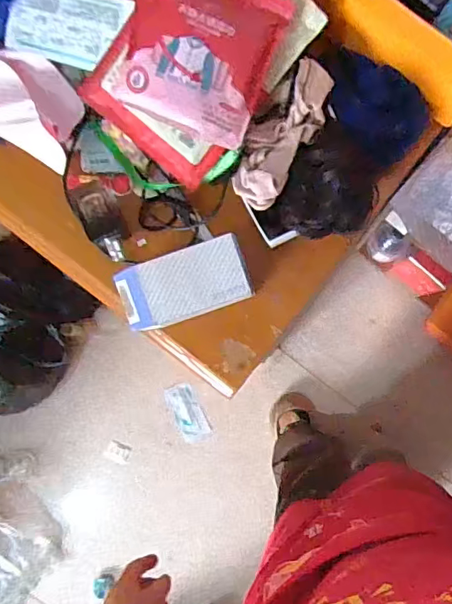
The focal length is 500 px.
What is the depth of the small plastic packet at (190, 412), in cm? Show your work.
Endpoints: (176, 384), (199, 440)
Physical span ≈ 14.0 cm
Span in pixels = √((199 − 176)² + (440 − 384)²) = 61 px
Distance from the camera = focal length × physical span ÷ span in pixels = 500 × 14.0 ÷ 61 = 114.8 cm
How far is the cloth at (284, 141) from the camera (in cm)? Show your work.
Endpoints: (322, 67), (241, 199)
Physical span ≈ 14.0 cm
Span in pixels = √((322 − 241)² + (199 − 67)²) = 155 px
Distance from the camera = focal length × physical span ÷ span in pixels = 500 × 14.0 ÷ 155 = 45.2 cm
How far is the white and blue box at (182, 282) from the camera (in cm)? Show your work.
Endpoints: (121, 303), (245, 261)
Physical span ≈ 12.7 cm
Span in pixels = √((245 − 121)² + (303 − 261)²) = 131 px
Distance from the camera = focal length × physical span ÷ span in pixels = 500 × 12.7 ÷ 131 = 48.5 cm
